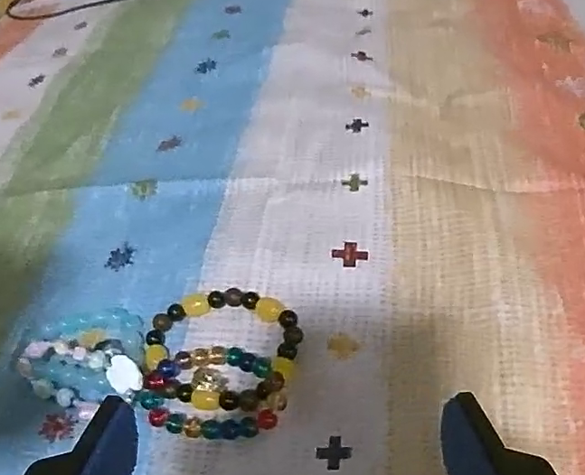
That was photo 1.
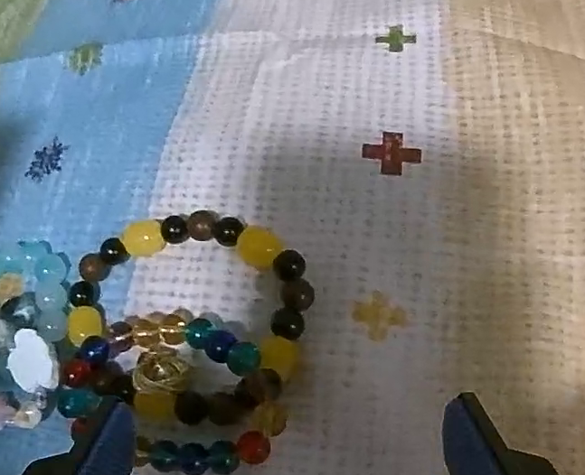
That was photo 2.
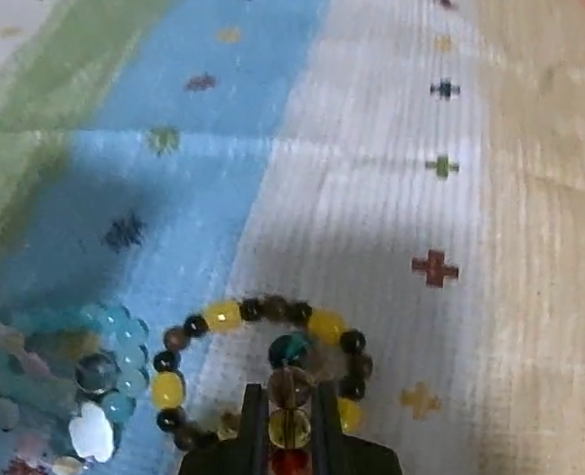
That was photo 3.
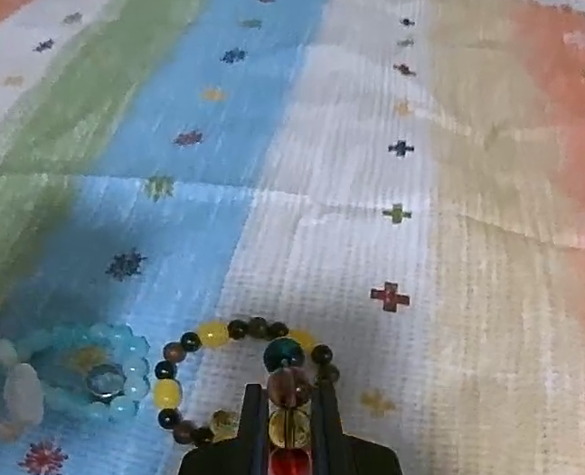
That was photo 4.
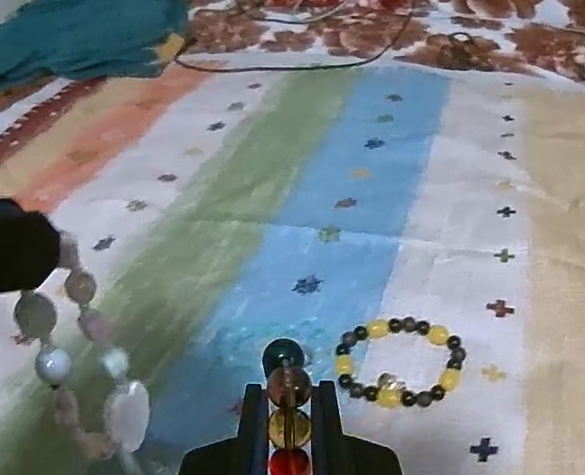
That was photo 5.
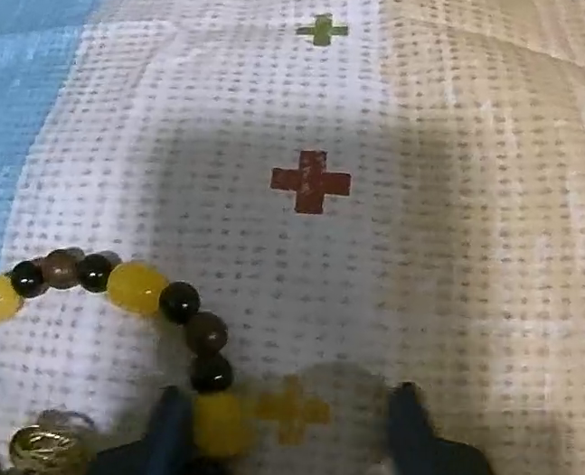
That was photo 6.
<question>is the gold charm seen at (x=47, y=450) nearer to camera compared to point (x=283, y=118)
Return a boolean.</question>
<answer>True</answer>
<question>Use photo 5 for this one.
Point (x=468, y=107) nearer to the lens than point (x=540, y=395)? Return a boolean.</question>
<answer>False</answer>
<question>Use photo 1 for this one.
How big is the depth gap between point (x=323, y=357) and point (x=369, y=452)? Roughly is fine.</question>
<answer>4 centimetres.</answer>
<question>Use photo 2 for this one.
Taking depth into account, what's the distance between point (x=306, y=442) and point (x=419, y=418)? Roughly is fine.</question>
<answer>3 centimetres.</answer>
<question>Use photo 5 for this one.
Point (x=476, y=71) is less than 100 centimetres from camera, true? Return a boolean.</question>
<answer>True</answer>
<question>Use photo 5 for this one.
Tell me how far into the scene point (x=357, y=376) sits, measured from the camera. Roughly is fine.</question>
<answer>34 centimetres.</answer>
